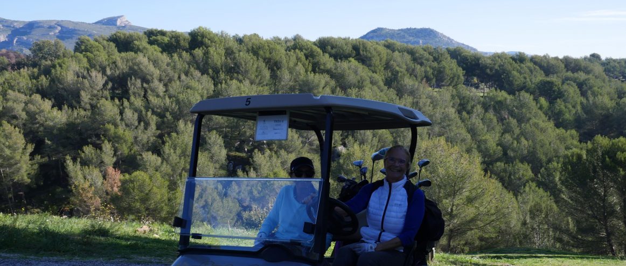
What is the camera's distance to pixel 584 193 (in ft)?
125

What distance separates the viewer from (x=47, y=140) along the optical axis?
58.0m

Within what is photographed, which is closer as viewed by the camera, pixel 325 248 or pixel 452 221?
pixel 325 248

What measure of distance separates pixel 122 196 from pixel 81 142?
13.1m

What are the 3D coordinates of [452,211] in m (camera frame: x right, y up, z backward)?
(9.69, -5.49, -40.41)

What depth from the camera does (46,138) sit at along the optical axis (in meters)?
58.2

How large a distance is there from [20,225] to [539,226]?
50274mm

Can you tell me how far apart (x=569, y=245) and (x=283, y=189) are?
39848 millimetres

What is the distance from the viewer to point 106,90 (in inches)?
2699

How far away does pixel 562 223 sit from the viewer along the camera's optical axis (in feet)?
145

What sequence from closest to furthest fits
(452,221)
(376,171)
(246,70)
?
(376,171) < (452,221) < (246,70)

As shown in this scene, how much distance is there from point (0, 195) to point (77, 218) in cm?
4733

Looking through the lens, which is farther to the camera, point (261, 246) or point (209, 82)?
point (209, 82)

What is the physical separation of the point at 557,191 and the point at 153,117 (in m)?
40.5

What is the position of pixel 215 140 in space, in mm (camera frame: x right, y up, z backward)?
(-7178, -537, -42875)

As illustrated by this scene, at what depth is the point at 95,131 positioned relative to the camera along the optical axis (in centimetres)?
6038

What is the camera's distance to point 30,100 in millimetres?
60719

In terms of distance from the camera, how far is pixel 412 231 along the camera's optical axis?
4.11 meters

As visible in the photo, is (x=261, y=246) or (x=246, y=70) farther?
(x=246, y=70)

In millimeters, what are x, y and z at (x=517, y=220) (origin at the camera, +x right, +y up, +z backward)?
(17481, -7466, -49531)

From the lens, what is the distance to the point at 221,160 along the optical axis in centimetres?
3828

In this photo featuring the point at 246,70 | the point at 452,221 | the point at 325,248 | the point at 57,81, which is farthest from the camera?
the point at 246,70

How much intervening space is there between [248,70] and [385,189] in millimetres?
76344
